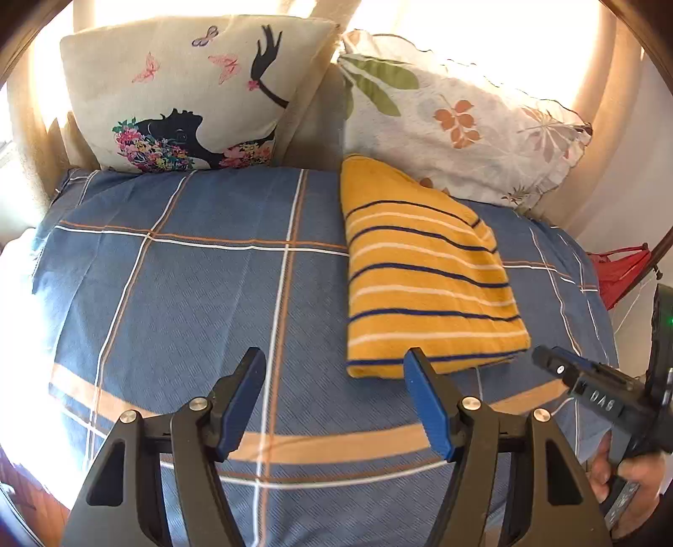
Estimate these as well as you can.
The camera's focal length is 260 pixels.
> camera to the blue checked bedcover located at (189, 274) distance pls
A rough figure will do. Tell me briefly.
24 centimetres or so.
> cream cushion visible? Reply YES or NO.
YES
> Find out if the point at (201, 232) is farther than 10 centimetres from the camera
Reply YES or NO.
YES
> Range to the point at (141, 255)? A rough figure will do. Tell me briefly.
I'd estimate 24 centimetres.
